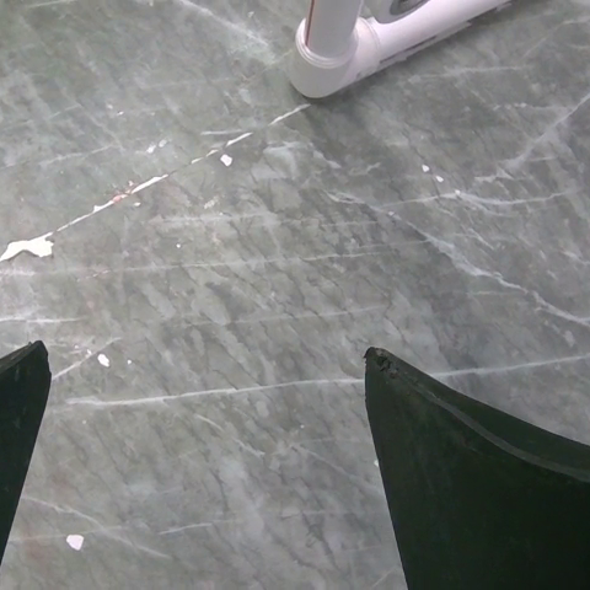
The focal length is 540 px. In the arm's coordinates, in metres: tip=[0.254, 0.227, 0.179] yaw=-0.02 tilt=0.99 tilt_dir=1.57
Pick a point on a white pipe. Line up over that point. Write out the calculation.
White pipe: at (377, 43)
Spot straight below the gripper: (224, 357)
Error right in the image: about 0.088 m
Error up in the image: about 0.177 m
Image right, in the arm's axes = (cos(yaw), sin(yaw)) = (cos(-0.02), sin(-0.02)) = (1.000, -0.020)
Image up, in the arm's axes = (-sin(yaw), cos(yaw)) = (0.020, 1.000)
Move = error right * image right + error up * image up = 0.088 * (1.000, -0.020) + 0.177 * (0.020, 1.000) = (0.092, 0.175) m
Goal = tip + move = (0.254, 0.227) + (0.092, 0.175) = (0.346, 0.402) m
Length of the move = sqrt(0.092^2 + 0.175^2) = 0.198 m
Lined up already (within 0.02 m)? 0.198 >= 0.02, so no
